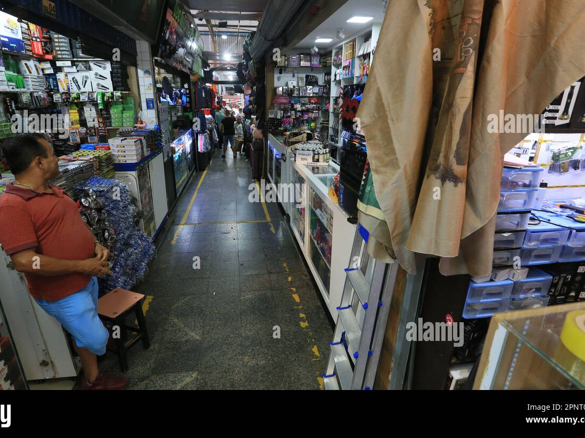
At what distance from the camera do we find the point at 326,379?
238 centimetres

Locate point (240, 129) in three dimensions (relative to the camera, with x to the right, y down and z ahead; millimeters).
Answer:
(-2319, -3911, 13873)

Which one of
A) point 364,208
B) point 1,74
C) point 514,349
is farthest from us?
point 1,74

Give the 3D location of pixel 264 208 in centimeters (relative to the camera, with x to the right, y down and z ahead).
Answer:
(-62, -23, 691)

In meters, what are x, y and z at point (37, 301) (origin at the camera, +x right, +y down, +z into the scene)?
(-1.80, 0.58, 2.16)

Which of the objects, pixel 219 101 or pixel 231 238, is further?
pixel 219 101

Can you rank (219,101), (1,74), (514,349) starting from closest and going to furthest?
(514,349)
(1,74)
(219,101)

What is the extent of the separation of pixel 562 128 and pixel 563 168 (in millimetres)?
526

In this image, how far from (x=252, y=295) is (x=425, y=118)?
10.2 feet

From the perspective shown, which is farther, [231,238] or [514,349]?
[231,238]

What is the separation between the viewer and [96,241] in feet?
8.04

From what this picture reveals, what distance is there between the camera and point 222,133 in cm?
1425

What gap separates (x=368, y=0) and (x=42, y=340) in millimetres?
4979

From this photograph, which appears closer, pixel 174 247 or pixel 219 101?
pixel 174 247

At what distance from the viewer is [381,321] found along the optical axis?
178 centimetres

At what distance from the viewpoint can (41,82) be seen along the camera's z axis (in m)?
5.19

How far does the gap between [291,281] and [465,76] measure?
342cm

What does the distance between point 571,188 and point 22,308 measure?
4.18 metres

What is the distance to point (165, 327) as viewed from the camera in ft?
10.4

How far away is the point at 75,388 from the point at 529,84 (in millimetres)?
3355

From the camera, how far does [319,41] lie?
7.00 metres

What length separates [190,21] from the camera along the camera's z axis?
8155 millimetres

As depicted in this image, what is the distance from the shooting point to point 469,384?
46.1 inches
